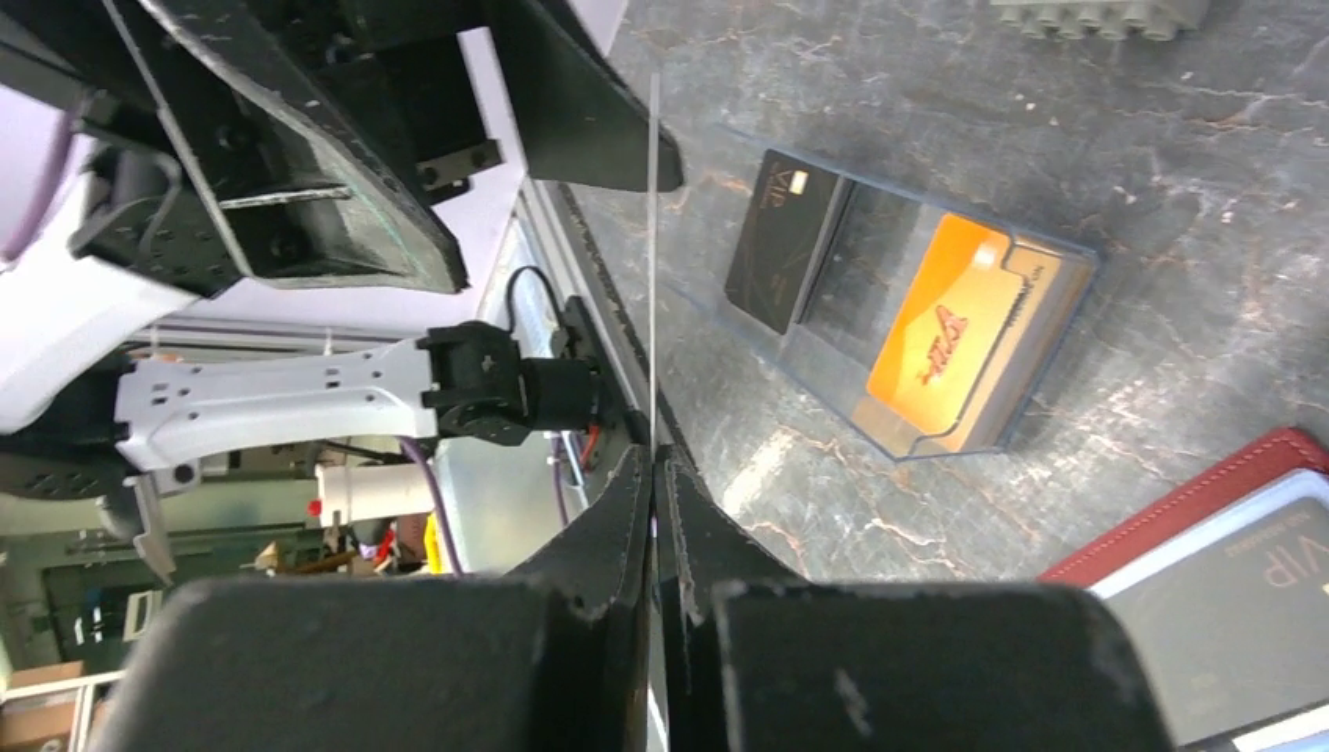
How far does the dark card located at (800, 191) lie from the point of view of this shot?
about 34.6 centimetres
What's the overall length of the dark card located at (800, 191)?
about 8.4 centimetres
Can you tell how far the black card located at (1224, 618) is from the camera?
about 21.3 centimetres
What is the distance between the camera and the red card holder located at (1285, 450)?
about 20.6 centimetres
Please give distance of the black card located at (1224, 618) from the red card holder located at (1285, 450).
about 5.6 centimetres
